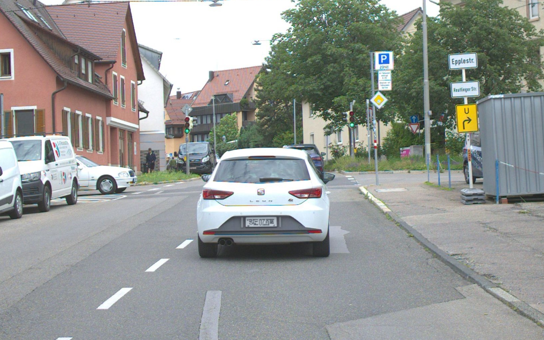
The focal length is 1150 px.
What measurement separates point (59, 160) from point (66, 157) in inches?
38.1

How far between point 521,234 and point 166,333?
925cm

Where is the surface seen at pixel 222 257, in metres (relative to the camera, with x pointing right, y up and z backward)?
(-0.65, -1.14, -15.15)

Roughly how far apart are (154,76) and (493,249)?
63.0 m

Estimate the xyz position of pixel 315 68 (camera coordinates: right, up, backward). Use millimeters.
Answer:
(2466, 5714, -64998)

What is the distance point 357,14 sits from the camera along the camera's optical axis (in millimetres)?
65117

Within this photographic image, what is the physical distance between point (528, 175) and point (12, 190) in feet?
36.1

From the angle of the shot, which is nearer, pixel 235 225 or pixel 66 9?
pixel 235 225

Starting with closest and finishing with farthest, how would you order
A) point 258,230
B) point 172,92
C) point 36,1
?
1. point 258,230
2. point 36,1
3. point 172,92

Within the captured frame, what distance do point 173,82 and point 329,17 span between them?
1680cm

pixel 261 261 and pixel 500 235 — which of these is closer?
pixel 261 261

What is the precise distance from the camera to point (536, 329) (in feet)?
31.1

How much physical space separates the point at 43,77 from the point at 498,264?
37.3 metres

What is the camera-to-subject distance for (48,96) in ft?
159

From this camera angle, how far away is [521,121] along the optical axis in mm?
23241

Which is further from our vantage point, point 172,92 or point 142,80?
point 172,92

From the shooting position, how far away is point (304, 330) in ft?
31.5

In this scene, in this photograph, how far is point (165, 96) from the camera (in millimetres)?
77418

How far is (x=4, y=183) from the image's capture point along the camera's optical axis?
24467 millimetres

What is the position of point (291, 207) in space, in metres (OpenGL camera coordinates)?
(0.24, -0.46, -14.07)

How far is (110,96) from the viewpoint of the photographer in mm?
56645

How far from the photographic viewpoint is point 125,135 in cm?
6038

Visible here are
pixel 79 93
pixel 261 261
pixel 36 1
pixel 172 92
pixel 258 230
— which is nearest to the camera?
pixel 258 230
